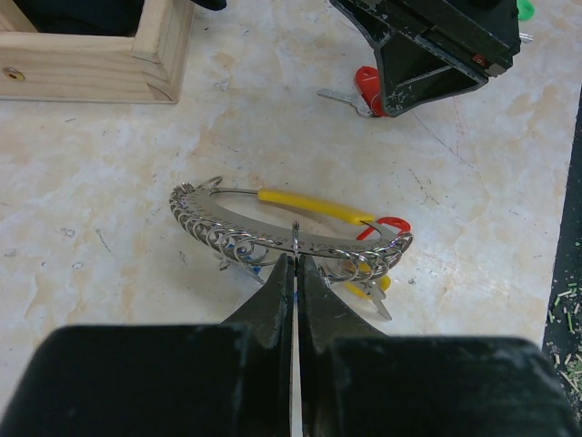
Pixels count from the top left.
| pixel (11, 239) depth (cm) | 23.5 |
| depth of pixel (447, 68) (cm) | 20.3 |
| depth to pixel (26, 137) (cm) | 26.2 |
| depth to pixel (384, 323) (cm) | 21.8 |
